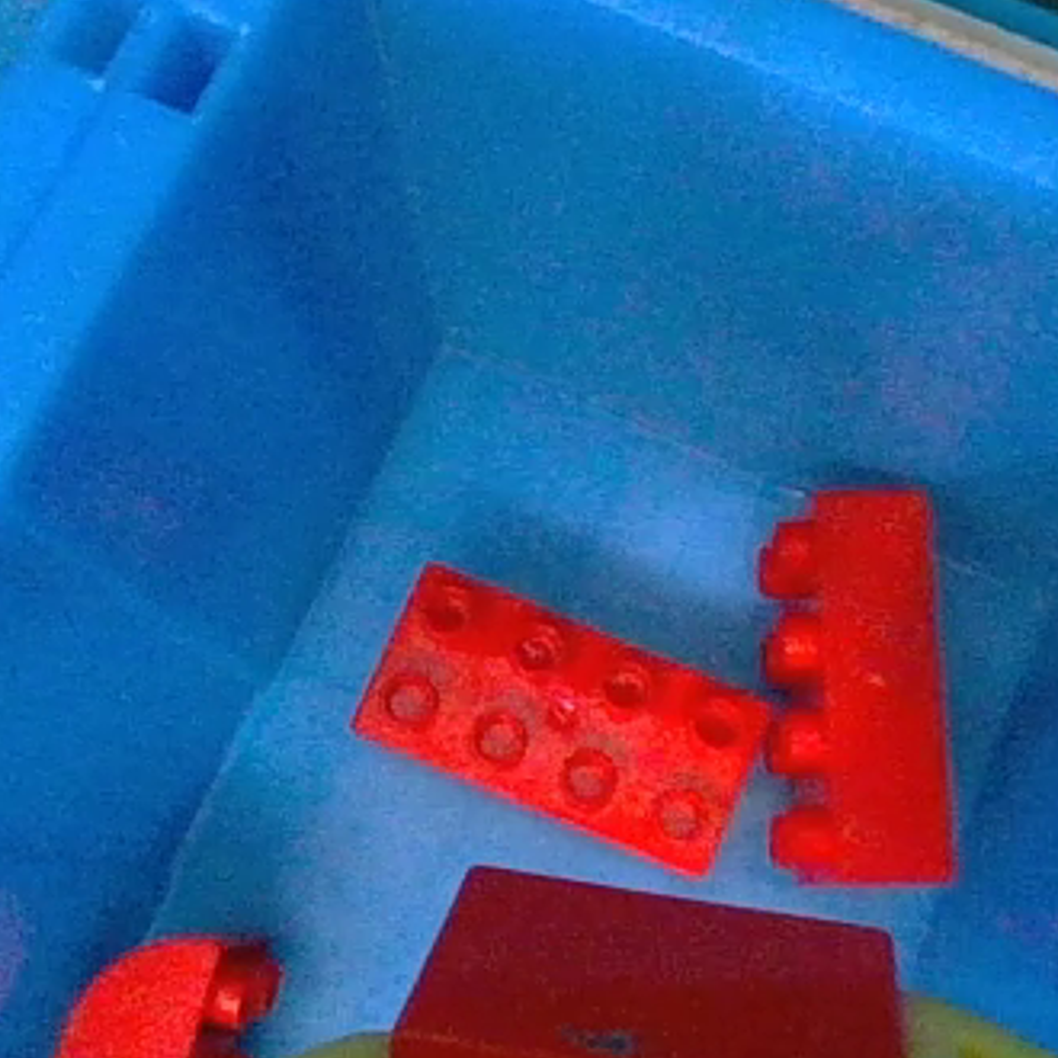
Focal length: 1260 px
(1) Does the small red lego at x=851, y=652 need moving right or left to be centred horizontally in the frame?
Solution: left
(2) Is the small red lego at x=851, y=652 too wide for fingers limited to a 0.015 metres opening?
Solution: yep
